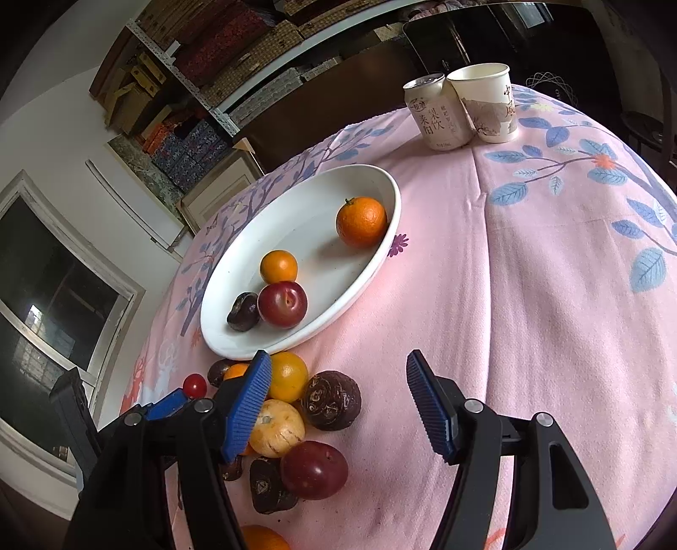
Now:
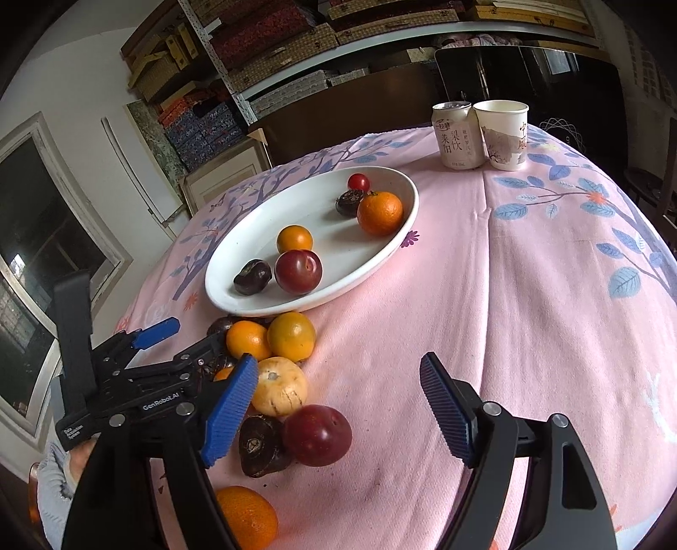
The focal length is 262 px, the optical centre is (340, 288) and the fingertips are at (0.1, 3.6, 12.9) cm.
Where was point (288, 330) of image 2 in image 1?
[277, 373]
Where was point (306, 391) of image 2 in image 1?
[303, 430]
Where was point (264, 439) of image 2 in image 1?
[270, 482]
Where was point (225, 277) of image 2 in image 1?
[219, 313]
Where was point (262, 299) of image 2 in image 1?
[256, 335]
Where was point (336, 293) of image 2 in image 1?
[324, 324]
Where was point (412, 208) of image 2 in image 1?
[394, 210]
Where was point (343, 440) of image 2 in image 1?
[338, 475]
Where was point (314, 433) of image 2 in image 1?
[308, 469]
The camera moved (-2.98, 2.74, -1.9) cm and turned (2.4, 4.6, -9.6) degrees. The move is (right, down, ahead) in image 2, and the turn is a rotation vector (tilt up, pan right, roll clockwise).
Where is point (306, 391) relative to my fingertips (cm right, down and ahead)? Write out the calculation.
In image 1: (303, 430)
Lens distortion: too large to triangulate
Depth by eye ≈ 16.4 cm
Right of the camera ≈ -2.3 cm
Down from the camera ≈ 6.9 cm
Offset = (right, down, depth) − fingertips = (-2.3, 6.9, 16.4) − (0.1, 3.6, 12.9) = (-2.4, 3.3, 3.5) cm
Between the fingers? no
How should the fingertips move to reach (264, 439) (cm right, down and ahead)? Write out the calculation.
In image 1: (270, 482)
Lens distortion: too large to triangulate
Depth by eye ≈ 14.0 cm
Right of the camera ≈ -4.8 cm
Down from the camera ≈ 9.6 cm
Offset = (right, down, depth) − fingertips = (-4.8, 9.6, 14.0) − (0.1, 3.6, 12.9) = (-4.9, 6.0, 1.1) cm
Between the fingers? no
